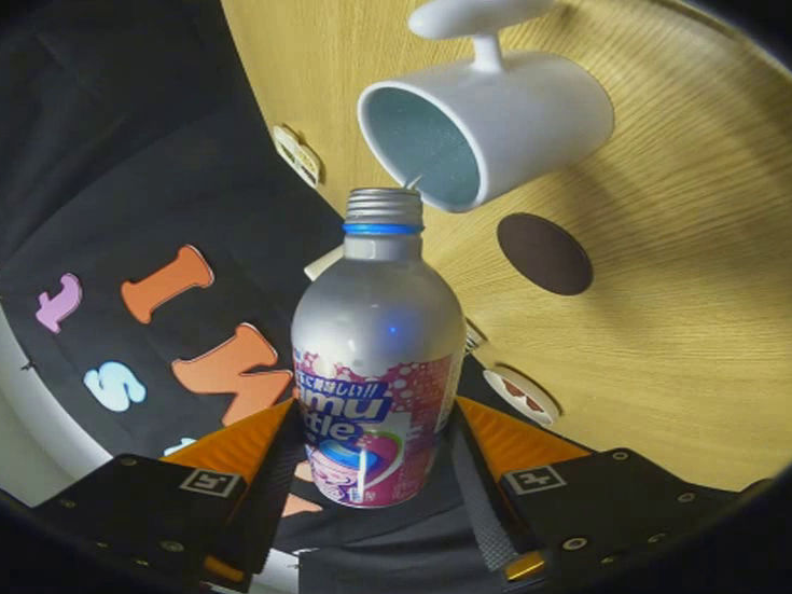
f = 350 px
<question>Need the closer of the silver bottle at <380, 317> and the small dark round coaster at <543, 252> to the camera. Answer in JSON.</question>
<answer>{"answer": "silver bottle"}</answer>
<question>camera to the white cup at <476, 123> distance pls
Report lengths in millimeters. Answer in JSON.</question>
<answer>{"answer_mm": 92}</answer>
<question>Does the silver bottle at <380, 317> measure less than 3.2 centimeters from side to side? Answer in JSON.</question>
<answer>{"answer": false}</answer>
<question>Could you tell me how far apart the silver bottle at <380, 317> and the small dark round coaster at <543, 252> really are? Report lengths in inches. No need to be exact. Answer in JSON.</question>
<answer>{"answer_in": 8}</answer>
